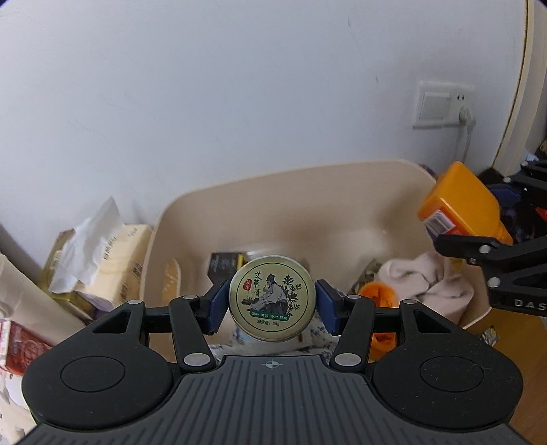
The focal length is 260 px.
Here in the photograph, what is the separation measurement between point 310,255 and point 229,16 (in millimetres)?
311

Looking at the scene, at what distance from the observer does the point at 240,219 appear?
0.30 meters

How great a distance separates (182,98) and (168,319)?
0.27m

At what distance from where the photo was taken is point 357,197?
0.986ft

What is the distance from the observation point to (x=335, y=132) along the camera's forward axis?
1.180 ft

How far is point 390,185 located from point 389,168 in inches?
0.91

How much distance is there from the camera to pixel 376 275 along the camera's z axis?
23.3cm

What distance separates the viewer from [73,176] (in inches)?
11.27

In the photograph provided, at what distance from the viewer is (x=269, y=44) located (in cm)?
24.9

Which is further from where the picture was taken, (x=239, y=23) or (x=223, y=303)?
(x=239, y=23)

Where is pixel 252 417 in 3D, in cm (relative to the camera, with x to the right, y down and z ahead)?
(-0.4, 4.0, 4.2)

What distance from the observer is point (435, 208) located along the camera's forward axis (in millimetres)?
145

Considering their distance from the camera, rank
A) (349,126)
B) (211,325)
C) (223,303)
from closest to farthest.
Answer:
(211,325) < (223,303) < (349,126)

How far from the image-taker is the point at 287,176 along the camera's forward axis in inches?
10.70

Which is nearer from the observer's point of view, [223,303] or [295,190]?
[223,303]

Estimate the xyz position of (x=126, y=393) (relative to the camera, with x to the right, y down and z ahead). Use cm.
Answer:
(-3.4, 4.0, 4.2)

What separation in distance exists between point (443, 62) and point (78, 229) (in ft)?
2.18
